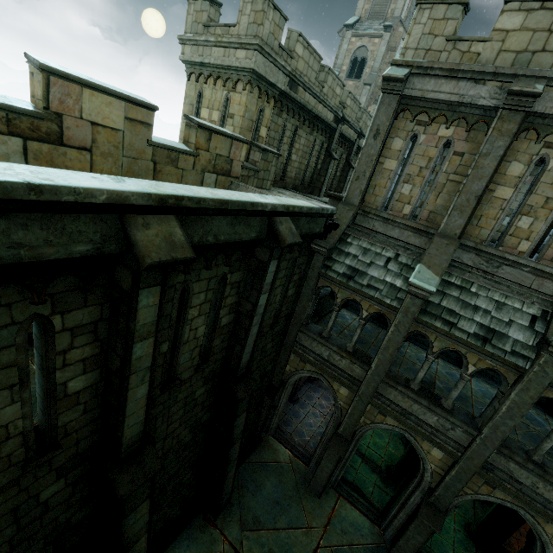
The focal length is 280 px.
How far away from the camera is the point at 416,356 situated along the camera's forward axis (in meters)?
12.6

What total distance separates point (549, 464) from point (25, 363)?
11742 mm

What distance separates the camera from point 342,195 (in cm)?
1295

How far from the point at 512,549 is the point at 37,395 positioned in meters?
17.6

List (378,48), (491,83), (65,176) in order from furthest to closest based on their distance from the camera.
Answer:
1. (378,48)
2. (491,83)
3. (65,176)

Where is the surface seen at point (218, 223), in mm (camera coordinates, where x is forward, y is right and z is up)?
(4840, -1021, 930)

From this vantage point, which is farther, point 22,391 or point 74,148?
point 74,148

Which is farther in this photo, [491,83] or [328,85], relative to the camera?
[328,85]

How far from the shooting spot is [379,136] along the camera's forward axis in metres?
8.80

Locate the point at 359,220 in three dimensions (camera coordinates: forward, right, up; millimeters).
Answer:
(9812, 2959, 1978)

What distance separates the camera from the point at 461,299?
793 cm

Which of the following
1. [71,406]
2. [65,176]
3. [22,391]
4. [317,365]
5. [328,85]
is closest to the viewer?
[65,176]

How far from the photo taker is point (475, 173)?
25.1 feet

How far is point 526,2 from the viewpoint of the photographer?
261 inches

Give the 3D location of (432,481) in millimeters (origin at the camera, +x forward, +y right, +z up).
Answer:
(8812, 4971, -6541)

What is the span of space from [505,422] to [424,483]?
11.9 ft

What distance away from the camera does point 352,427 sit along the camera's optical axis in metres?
9.70

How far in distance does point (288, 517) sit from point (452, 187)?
40.6 feet

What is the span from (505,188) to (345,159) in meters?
13.4

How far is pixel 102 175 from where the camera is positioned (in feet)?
11.6

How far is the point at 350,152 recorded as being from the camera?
1938 cm

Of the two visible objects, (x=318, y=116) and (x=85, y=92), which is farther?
(x=318, y=116)

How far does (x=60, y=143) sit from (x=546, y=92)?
11096 millimetres
